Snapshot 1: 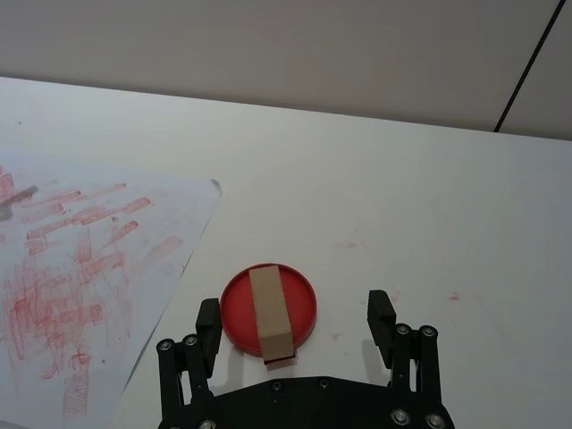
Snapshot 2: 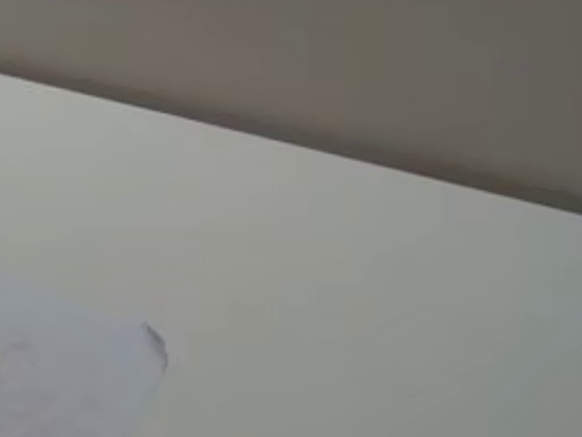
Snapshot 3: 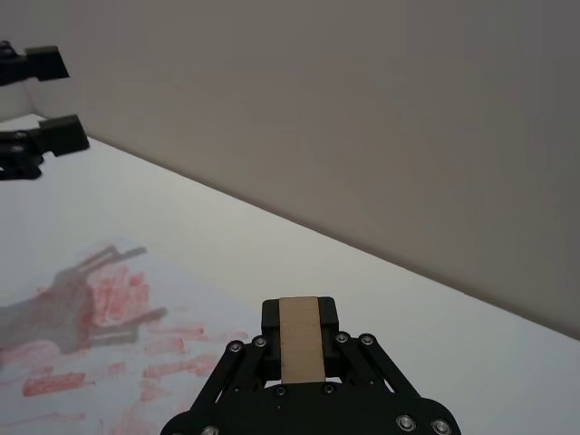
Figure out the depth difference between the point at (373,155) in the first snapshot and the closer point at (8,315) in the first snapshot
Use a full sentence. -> The offset in depth of the point at (373,155) in the first snapshot relative to the point at (8,315) in the first snapshot is 11.7 cm.
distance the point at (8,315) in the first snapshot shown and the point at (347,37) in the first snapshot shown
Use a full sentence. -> The Euclidean distance from the point at (8,315) in the first snapshot shown to the point at (347,37) in the first snapshot shown measures 36.9 cm.
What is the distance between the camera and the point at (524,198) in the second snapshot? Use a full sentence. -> Seen from the camera, the point at (524,198) in the second snapshot lies at a depth of 38.7 cm.
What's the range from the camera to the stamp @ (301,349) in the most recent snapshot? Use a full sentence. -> The distance between the lens and the stamp @ (301,349) in the most recent snapshot is 14.0 cm.
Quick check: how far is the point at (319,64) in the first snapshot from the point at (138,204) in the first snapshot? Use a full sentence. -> Between the point at (319,64) in the first snapshot and the point at (138,204) in the first snapshot, the distance is 23.0 cm.
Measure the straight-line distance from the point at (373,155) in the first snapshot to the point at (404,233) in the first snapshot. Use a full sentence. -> The direct distance between the point at (373,155) in the first snapshot and the point at (404,233) in the first snapshot works out to 9.7 cm.
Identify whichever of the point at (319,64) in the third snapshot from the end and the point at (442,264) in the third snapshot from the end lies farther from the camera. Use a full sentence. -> Measured from the camera, the farther of the point at (319,64) in the third snapshot from the end and the point at (442,264) in the third snapshot from the end is the point at (319,64) in the third snapshot from the end.
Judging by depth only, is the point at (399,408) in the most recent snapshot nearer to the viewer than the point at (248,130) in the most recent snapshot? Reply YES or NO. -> YES
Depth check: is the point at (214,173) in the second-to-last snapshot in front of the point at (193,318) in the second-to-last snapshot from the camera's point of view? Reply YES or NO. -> NO
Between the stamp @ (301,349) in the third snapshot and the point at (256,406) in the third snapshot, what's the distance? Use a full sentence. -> Measured in 3D, the distance from the stamp @ (301,349) in the third snapshot to the point at (256,406) in the third snapshot is 3.9 cm.
